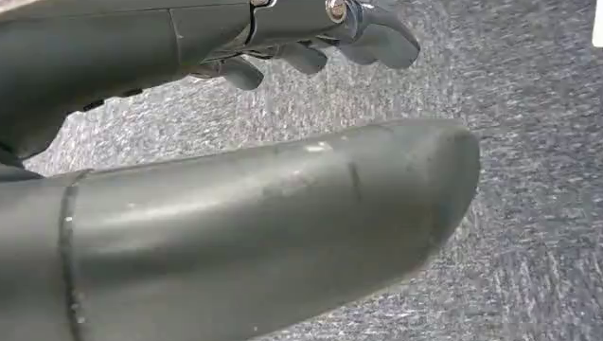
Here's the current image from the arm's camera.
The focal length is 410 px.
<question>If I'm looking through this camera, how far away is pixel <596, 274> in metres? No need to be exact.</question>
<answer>Around 0.47 meters</answer>
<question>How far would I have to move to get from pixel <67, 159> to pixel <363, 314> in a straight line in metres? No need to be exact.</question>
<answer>Around 0.79 meters</answer>
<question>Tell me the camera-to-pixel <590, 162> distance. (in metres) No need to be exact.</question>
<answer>Around 0.51 meters</answer>
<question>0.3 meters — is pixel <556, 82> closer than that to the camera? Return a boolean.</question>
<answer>False</answer>
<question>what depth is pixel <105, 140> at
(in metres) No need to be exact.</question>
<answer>Around 0.93 meters</answer>
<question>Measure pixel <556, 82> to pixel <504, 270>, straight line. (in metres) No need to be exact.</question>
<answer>Around 0.27 meters</answer>
